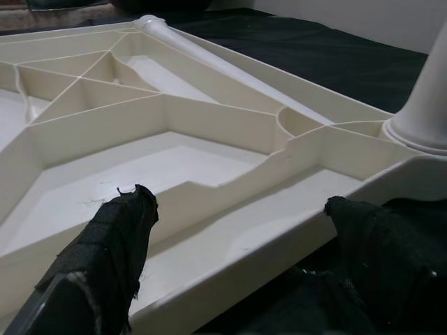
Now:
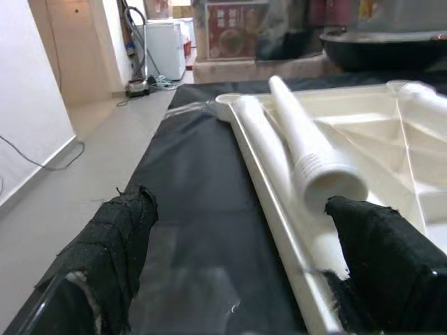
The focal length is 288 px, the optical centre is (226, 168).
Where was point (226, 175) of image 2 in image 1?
out of view
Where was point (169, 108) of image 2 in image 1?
out of view
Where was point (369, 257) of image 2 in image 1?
on the gripper
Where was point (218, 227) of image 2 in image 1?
out of view
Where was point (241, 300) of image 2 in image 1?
out of view
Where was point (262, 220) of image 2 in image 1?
out of view
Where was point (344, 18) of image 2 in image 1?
out of view
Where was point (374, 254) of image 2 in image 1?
on the gripper
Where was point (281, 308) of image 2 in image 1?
out of view
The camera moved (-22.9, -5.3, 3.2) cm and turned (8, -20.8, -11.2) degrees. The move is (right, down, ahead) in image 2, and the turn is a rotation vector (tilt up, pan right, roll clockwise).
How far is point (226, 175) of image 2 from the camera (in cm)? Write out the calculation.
Same point in image 1: out of view, so can't triangulate
Estimated depth ≈ 34.7 cm
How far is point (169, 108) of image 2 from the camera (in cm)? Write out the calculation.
Same point in image 1: out of view, so can't triangulate
Estimated depth ≈ 60.0 cm
